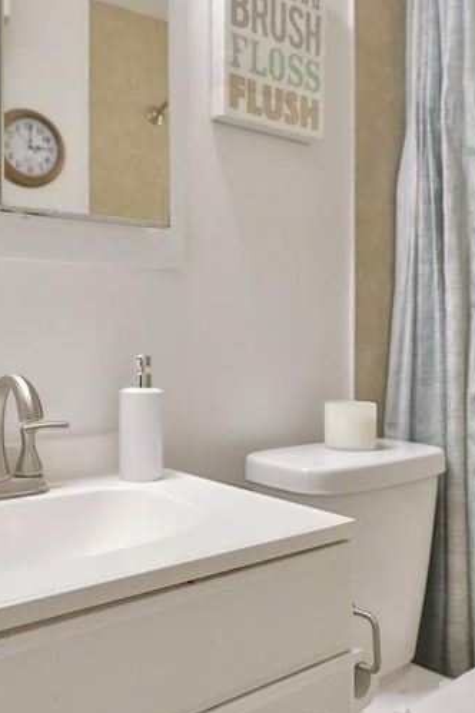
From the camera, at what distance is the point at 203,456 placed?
127 centimetres

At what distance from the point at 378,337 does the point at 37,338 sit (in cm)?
82

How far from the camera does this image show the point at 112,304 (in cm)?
114

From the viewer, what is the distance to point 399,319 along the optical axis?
1568mm

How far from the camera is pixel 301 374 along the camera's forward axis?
1.44 meters

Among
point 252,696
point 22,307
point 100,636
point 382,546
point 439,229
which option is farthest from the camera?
point 439,229

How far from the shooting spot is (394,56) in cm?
163

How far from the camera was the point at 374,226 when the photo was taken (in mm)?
1582

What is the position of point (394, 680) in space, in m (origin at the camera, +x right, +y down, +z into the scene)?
(0.29, 0.61, 1.31)

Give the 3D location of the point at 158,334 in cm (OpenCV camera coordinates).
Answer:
(-14, -4, 120)

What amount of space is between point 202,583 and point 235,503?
8.8 inches

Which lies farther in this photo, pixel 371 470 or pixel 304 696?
pixel 371 470

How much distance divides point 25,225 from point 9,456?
0.35 metres

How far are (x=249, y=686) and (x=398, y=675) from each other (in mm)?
713

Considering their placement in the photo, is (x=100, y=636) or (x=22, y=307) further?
(x=22, y=307)

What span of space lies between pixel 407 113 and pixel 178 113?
65 centimetres

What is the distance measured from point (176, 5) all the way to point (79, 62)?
0.78ft

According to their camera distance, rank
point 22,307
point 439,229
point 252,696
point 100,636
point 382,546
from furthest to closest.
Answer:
point 439,229 > point 382,546 > point 22,307 > point 252,696 > point 100,636

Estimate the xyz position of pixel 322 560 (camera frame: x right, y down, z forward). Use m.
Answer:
(0.10, 0.23, 0.79)

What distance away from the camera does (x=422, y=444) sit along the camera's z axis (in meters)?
1.50

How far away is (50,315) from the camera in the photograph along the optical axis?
3.50 ft

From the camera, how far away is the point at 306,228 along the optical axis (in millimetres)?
1449
